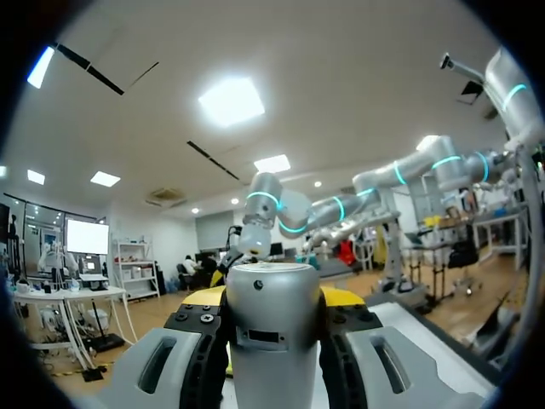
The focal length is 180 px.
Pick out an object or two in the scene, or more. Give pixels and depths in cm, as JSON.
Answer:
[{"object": "probe", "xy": [272, 327], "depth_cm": 7.3}]

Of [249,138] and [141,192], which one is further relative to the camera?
[141,192]

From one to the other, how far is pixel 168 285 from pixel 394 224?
5.60 metres

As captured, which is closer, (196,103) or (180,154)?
(196,103)

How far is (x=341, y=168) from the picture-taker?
3945mm

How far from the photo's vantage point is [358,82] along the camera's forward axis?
1554 millimetres

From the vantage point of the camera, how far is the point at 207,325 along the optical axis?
6.6 cm

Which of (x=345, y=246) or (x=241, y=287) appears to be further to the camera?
(x=345, y=246)

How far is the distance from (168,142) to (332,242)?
2498mm

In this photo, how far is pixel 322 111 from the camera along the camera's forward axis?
2.09 metres

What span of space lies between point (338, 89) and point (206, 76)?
147.5 centimetres

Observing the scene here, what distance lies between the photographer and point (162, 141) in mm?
2048

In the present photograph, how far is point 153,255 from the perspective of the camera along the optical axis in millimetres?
4113

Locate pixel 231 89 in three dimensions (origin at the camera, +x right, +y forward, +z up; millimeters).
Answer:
(-455, 1473, 1211)

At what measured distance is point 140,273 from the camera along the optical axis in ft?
11.12

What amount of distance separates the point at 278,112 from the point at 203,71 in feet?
3.62

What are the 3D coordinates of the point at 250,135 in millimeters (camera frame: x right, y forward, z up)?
(-378, 2460, 1094)

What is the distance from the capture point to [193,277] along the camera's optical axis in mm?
4650
